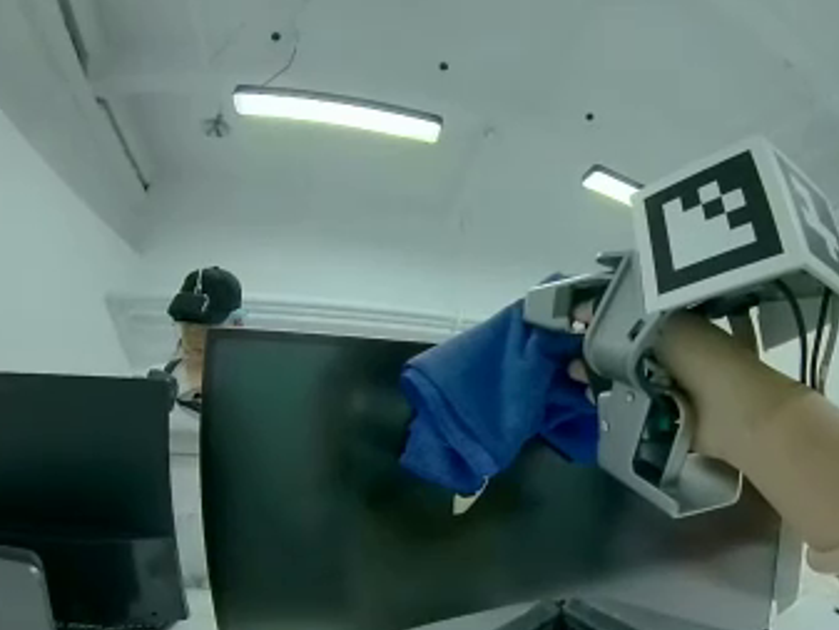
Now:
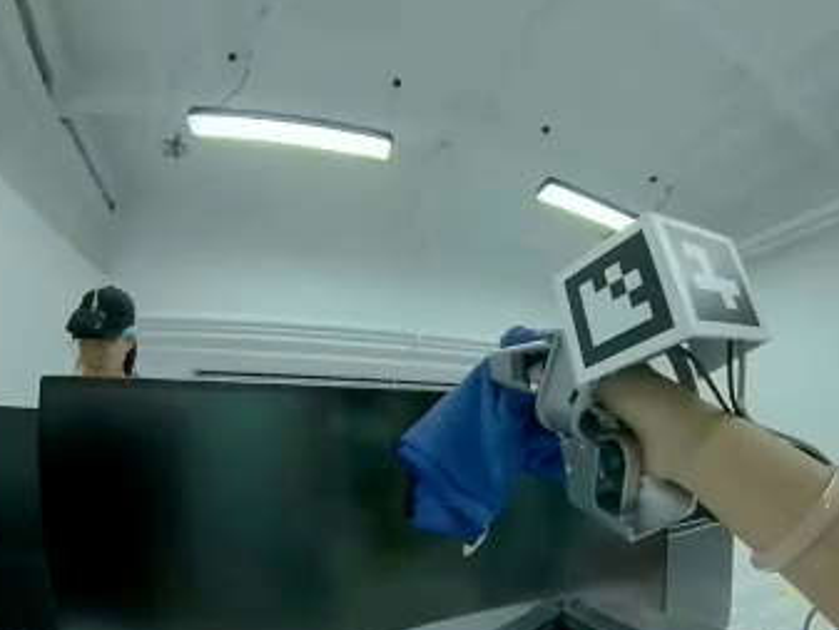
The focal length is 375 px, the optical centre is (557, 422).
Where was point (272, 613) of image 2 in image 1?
[488, 576]
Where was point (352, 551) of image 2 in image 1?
[566, 511]
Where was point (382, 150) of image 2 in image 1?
[430, 133]
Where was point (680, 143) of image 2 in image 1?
[724, 134]
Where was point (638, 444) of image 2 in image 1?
moved
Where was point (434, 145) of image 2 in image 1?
[480, 130]
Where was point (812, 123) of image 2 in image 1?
out of view
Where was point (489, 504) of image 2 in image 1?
moved
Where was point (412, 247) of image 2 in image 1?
[451, 232]
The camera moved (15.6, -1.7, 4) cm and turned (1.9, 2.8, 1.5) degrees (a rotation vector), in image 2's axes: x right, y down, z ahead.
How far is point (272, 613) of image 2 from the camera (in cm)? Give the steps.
Same point in image 1: (488, 576)
Lens distortion: too large to triangulate
Depth ~ 23.1 cm
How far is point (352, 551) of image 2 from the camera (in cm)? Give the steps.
Same point in image 1: (566, 511)
Lens distortion: too large to triangulate
Depth ~ 26.6 cm
